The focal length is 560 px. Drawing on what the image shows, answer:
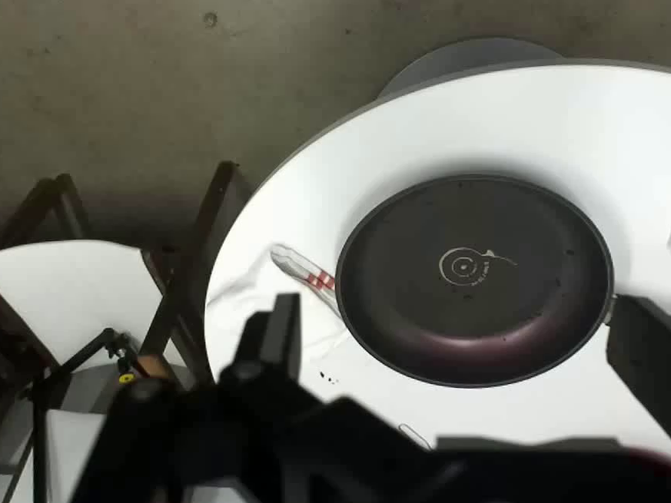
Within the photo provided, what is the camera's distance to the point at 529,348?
29.03 inches

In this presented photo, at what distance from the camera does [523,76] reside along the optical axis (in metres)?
0.569

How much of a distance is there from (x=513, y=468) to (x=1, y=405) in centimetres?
163.7

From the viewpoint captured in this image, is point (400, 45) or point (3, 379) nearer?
point (400, 45)

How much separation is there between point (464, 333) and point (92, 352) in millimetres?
1113

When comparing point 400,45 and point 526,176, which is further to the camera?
point 400,45

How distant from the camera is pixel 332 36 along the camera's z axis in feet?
4.265

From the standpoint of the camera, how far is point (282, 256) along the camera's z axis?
0.735m

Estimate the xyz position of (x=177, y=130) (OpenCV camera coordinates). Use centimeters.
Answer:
(-41.8, -32.3, 150.6)

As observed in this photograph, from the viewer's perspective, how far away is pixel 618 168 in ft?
1.998

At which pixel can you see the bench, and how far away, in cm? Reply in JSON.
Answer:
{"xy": [546, 119], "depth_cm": 59.1}

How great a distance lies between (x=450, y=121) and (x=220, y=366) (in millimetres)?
530

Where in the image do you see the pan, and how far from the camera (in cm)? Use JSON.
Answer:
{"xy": [470, 280], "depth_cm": 71.9}

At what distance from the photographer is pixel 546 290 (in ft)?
2.333

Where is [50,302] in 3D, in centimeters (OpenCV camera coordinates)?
(-69.5, 12.4, 139.1)

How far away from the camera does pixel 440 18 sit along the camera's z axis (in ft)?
4.108

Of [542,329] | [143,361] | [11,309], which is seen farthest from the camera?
[11,309]

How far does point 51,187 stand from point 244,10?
0.794 meters

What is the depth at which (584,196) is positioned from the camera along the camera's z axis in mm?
633
